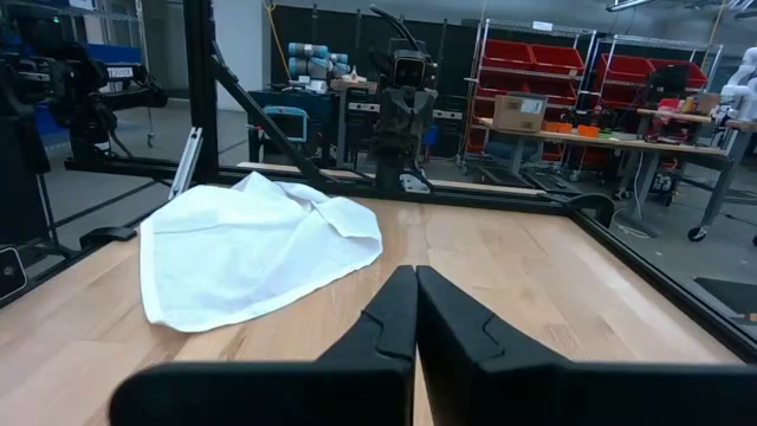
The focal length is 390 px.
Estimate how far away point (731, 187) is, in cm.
305.5
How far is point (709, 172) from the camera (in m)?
3.162
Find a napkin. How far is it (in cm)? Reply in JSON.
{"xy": [247, 241], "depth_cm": 46.8}
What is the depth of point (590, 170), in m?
3.637
